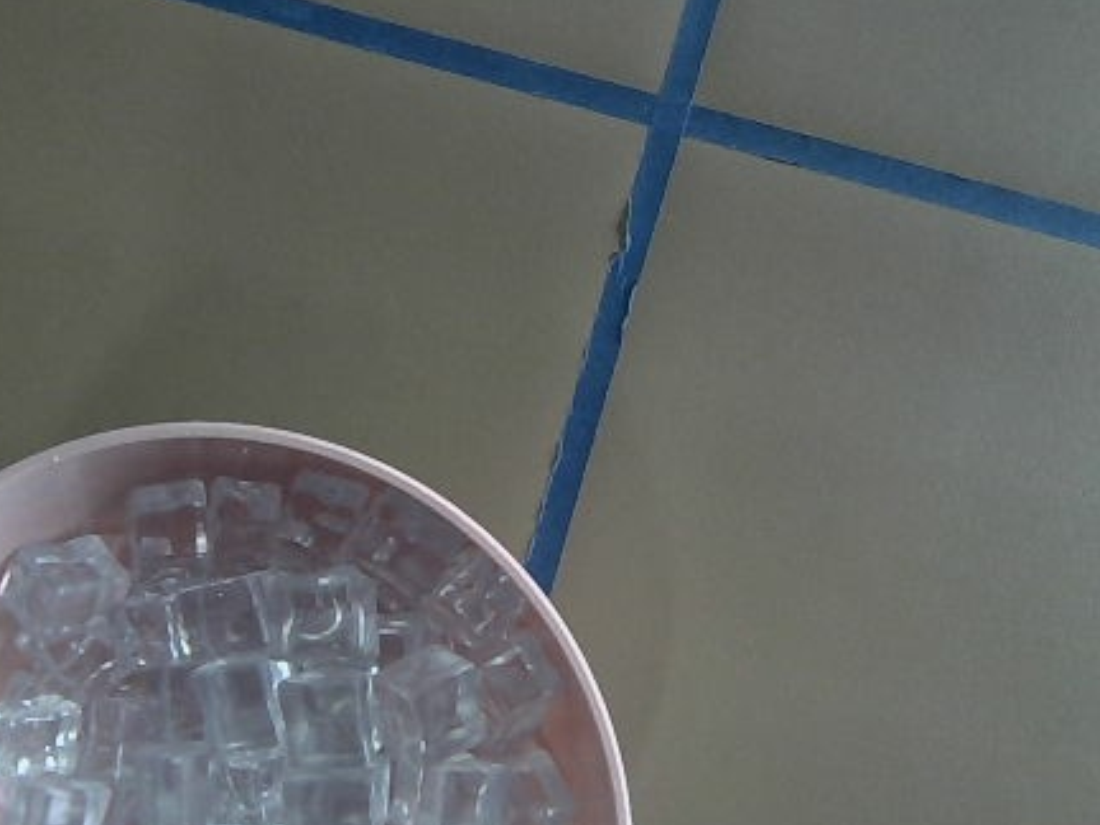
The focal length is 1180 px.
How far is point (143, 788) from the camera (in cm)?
31.6
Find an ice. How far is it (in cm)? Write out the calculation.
Position in the image: (169, 538)
Endpoints: (164, 483), (170, 582)
Span in pixels = √((170 - 164)² + (582 - 483)²) = 99 px
Actual span ≈ 2.7 cm
Depth = focal length · actual span / span in pixels = 1180 · 2.7 / 99 = 32.2 cm
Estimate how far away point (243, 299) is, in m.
0.370
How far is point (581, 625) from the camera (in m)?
0.369
